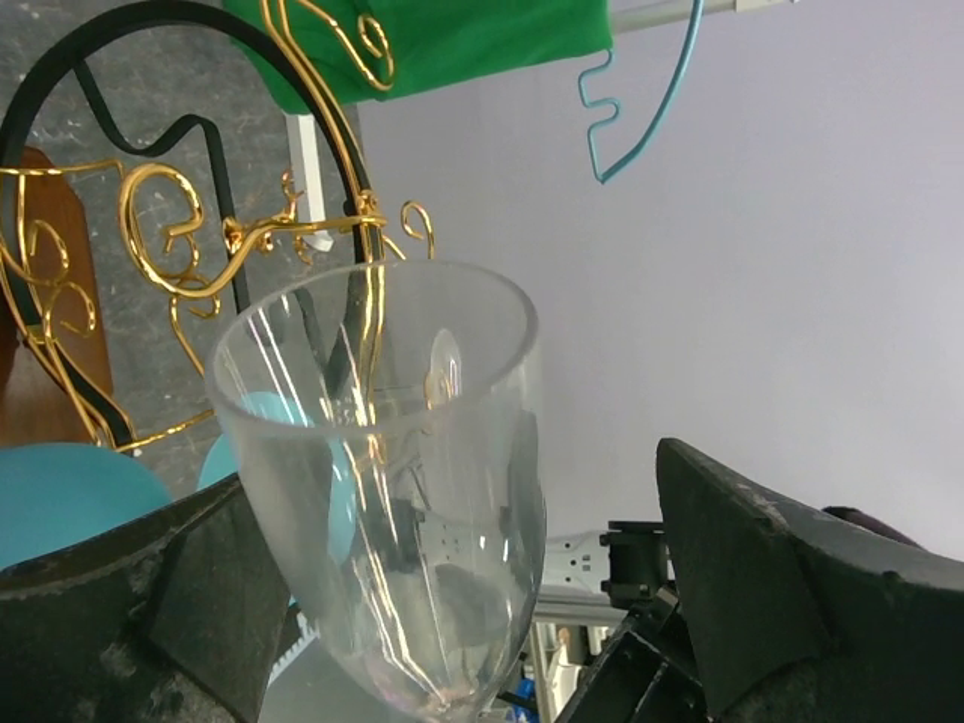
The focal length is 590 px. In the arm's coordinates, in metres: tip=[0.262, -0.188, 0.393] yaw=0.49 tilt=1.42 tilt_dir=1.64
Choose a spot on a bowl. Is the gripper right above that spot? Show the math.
Bowl: at (76, 500)
Going straight down, the gripper lands: left of the image
Error right in the image ≈ 0.031 m
Error up in the image ≈ -0.014 m
Image right, in the arm's axes = (cos(yaw), sin(yaw)) = (cos(0.49), sin(0.49)) = (0.882, 0.471)
Image up, in the arm's axes = (-sin(yaw), cos(yaw)) = (-0.471, 0.882)
Move = error right * image right + error up * image up = 0.031 * (0.882, 0.471) + (-0.014) * (-0.471, 0.882) = (0.034, 0.002) m
Target = tip + move = (0.262, -0.188) + (0.034, 0.002) = (0.296, -0.186) m
Distance to move = sqrt(0.034^2 + 0.002^2) = 0.034 m
Lined up (within 0.02 m)? 0.034 >= 0.02, so no
